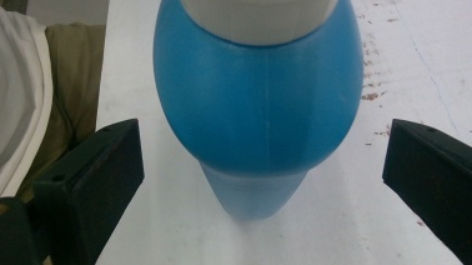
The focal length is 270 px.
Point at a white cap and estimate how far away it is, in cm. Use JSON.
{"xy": [260, 5], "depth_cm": 4.0}
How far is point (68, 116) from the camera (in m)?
0.382
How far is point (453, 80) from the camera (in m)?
0.244
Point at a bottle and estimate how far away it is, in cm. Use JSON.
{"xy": [257, 50], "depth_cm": 5.0}
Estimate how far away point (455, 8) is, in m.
0.278
